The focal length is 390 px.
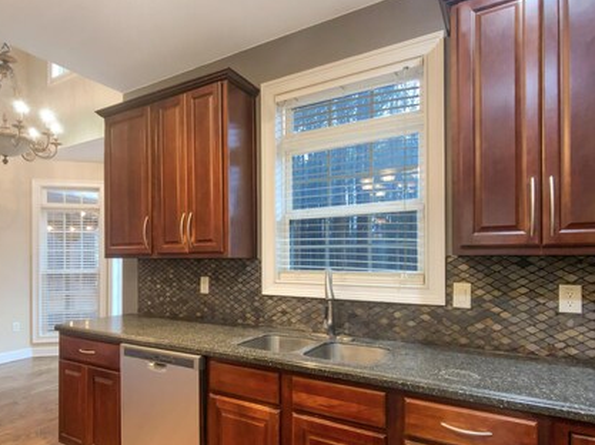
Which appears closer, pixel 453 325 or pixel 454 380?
pixel 454 380

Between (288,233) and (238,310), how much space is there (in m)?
0.64

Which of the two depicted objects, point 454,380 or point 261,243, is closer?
point 454,380

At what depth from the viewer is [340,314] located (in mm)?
2283

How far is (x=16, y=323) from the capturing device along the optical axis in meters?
4.93

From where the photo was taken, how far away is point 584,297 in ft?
5.85

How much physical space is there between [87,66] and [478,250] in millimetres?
2968

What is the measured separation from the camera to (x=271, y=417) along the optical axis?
5.69 feet

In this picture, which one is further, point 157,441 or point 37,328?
point 37,328

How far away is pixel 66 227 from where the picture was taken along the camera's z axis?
5.33 metres

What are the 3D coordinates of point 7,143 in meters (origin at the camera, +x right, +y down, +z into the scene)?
(-2.64, -0.71, 3.32)

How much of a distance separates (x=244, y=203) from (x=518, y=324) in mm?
1636

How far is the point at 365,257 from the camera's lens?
2328mm

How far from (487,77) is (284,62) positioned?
1.31m

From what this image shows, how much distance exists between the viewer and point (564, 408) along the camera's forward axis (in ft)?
4.12

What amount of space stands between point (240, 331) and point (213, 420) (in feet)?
1.85

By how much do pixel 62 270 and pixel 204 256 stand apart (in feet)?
13.1

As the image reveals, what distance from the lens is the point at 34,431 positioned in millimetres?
2926

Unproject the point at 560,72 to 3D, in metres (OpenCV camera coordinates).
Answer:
(1.01, -0.58, 1.65)

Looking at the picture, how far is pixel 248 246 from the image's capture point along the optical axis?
255 centimetres

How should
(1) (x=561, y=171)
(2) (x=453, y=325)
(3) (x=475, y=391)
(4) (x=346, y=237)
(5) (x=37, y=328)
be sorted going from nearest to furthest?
(3) (x=475, y=391) < (1) (x=561, y=171) < (2) (x=453, y=325) < (4) (x=346, y=237) < (5) (x=37, y=328)

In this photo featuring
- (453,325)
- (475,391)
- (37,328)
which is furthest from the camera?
(37,328)

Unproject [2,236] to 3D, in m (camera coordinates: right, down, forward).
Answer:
(-4.00, 0.19, 4.86)
